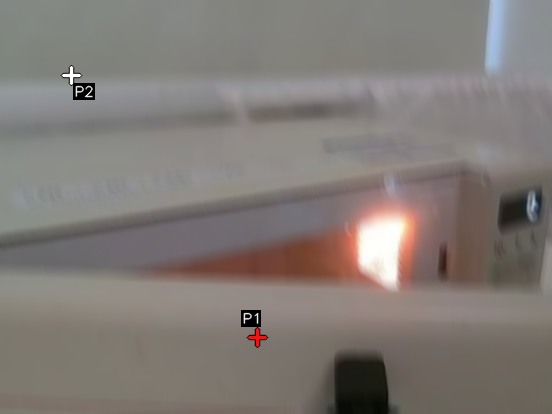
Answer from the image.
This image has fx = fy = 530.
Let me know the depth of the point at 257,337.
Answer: I'd estimate 0.169 meters.
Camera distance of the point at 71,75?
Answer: Approximately 0.579 meters.
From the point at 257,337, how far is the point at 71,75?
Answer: It's about 0.495 meters.
